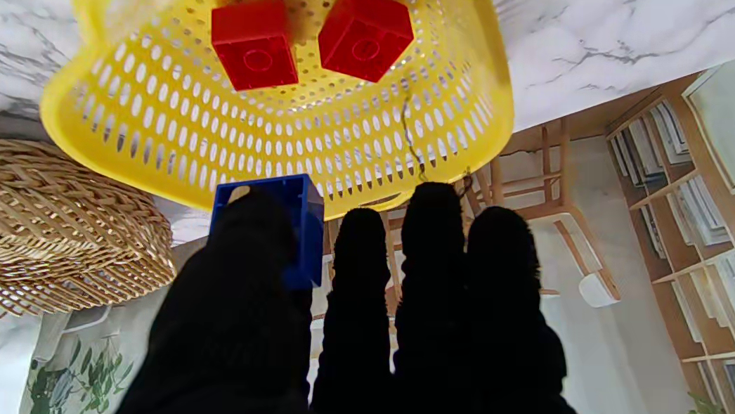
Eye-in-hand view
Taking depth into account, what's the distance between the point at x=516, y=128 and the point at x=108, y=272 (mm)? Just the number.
423
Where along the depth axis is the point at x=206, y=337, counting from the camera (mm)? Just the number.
59
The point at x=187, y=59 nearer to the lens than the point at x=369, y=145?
yes
